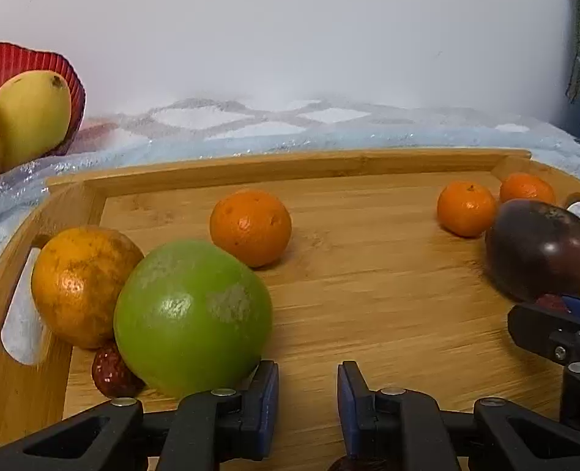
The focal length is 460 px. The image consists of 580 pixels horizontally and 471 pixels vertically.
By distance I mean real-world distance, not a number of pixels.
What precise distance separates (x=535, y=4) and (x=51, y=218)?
70.6cm

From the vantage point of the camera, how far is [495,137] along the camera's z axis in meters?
0.463

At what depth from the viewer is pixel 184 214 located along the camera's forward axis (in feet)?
0.927

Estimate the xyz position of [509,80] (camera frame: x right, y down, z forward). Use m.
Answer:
(0.346, -0.252, 0.639)

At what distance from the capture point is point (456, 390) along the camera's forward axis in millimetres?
176

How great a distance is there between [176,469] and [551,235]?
201 millimetres

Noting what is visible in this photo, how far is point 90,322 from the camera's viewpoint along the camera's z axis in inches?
6.58

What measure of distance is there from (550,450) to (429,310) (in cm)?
14.5

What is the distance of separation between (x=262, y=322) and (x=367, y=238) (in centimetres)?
12.3

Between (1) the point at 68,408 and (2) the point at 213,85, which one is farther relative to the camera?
(2) the point at 213,85

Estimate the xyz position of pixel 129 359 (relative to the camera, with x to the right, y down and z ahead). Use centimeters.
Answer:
(-5.7, 4.3, 14.9)

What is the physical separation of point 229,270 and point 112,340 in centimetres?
6.5

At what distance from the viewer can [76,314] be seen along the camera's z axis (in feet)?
0.540

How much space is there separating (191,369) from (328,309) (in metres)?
0.088

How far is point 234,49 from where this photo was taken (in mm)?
563

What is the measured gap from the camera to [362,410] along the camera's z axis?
4.02 inches

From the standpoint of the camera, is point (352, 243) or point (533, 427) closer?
point (533, 427)

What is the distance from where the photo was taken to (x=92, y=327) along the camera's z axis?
0.551ft

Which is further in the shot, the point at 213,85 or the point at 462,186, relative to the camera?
the point at 213,85

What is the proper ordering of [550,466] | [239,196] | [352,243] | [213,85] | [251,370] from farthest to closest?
[213,85]
[352,243]
[239,196]
[251,370]
[550,466]

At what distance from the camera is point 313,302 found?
0.220 metres

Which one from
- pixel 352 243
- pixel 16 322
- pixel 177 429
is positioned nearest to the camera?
pixel 177 429

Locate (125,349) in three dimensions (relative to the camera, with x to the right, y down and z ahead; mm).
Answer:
(-57, 39, 148)
